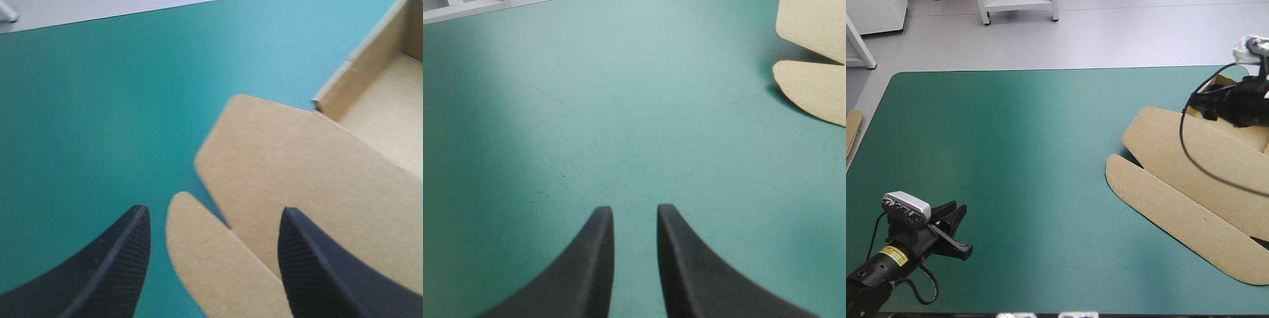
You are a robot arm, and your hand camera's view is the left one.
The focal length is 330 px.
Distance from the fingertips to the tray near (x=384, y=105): 0.386 meters.
